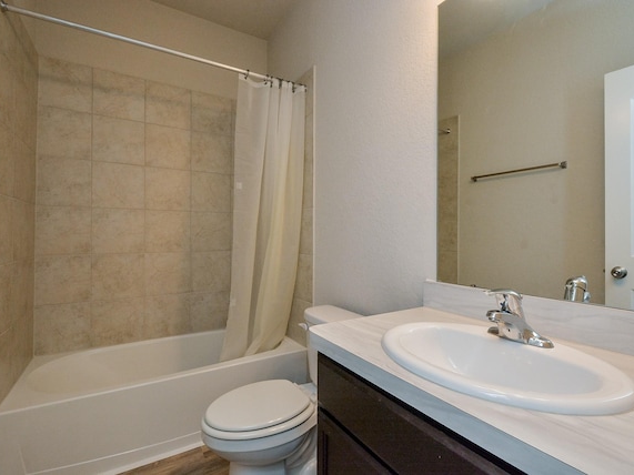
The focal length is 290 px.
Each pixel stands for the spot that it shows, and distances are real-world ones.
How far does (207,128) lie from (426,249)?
179 centimetres

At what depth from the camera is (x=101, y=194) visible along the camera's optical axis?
1793 mm

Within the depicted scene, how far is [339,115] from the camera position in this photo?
1578mm

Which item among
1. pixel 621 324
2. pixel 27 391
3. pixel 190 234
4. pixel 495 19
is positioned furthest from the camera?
pixel 190 234

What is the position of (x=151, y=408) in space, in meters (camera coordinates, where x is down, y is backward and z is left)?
(0.81, -1.35, 0.78)

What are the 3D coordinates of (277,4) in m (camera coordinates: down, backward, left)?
(-1.56, -1.94, 0.27)

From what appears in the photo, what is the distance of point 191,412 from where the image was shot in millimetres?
1441

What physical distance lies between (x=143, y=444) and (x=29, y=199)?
1397 mm

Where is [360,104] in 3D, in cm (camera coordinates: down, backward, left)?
(-65, -143, -21)

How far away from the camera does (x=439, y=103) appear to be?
3.54ft

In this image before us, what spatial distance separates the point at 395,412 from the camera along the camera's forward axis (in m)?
0.56

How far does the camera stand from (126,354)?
184 cm

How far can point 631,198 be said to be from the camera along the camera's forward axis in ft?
2.27

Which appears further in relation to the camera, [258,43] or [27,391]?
[258,43]

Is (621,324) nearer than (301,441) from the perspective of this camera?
Yes

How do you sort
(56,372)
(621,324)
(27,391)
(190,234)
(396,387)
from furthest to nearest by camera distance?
(190,234) > (56,372) > (27,391) > (621,324) > (396,387)

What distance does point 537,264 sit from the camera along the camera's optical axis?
852 millimetres

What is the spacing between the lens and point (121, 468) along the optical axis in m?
1.29

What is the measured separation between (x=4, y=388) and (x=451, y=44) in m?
2.27

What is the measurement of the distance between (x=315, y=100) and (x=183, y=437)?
6.48 feet

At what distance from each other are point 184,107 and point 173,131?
0.20m

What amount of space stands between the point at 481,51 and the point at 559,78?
29 centimetres

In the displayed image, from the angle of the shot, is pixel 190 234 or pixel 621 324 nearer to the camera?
pixel 621 324
